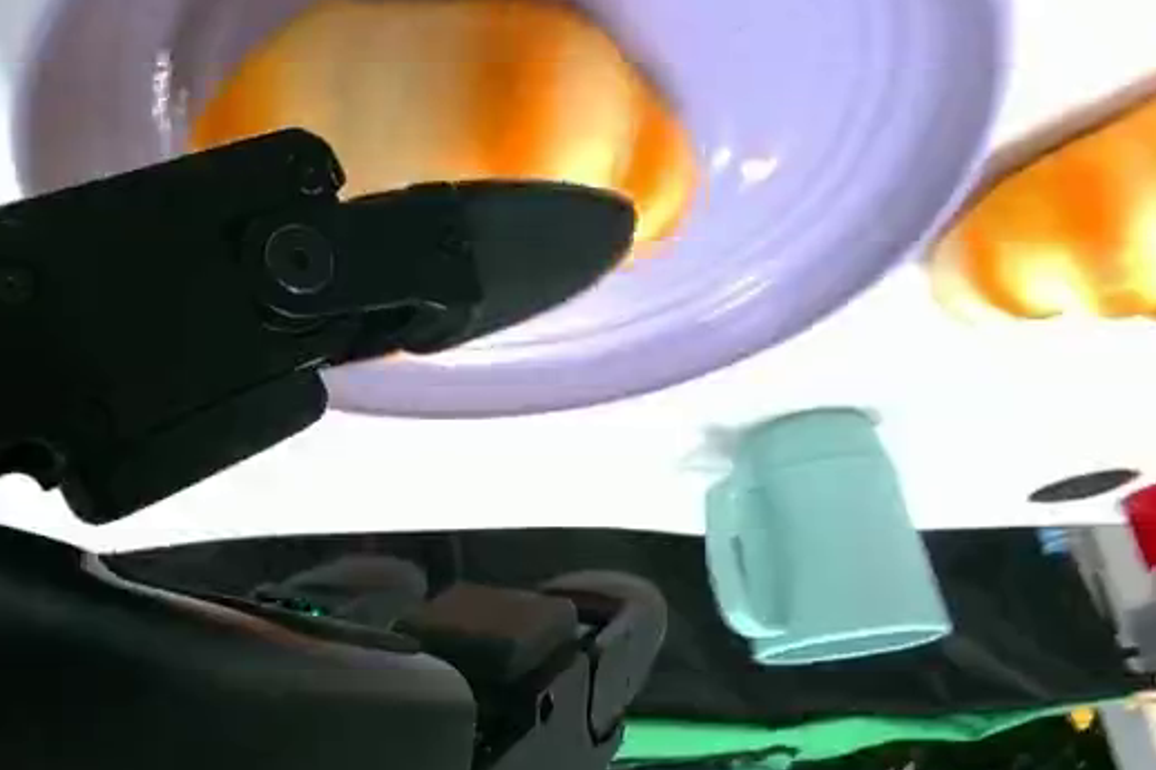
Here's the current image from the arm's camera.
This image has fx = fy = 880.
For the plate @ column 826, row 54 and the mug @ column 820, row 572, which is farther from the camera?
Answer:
mug
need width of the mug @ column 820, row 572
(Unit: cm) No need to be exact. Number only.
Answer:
8
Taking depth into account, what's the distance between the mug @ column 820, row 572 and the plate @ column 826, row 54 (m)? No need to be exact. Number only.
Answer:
0.21
